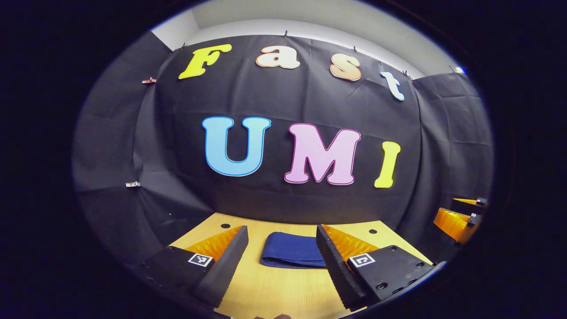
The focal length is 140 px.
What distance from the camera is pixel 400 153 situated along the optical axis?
2.238 ft

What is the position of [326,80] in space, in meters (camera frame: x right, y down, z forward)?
(0.237, -0.512, 0.626)

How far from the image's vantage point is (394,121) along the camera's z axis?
26.20 inches

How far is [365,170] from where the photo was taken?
690mm

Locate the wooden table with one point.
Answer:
(283,292)

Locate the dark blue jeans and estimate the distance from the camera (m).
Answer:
[292, 250], 0.505 m

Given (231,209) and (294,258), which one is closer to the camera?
(294,258)

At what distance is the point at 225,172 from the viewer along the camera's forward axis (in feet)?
2.243

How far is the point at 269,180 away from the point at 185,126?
23.00 inches

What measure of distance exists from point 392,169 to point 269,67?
989mm

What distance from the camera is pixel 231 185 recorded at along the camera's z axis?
71.5 cm

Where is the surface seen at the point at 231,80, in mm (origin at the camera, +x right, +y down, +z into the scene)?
(-276, -500, 604)

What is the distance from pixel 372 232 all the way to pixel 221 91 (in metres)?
1.293

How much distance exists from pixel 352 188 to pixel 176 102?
119.2 cm

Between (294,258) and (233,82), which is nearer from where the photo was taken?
(294,258)

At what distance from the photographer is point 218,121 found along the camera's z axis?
0.633 meters

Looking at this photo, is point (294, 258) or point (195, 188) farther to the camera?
point (195, 188)

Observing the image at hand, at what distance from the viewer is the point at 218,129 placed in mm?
640

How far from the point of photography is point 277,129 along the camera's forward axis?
659 millimetres
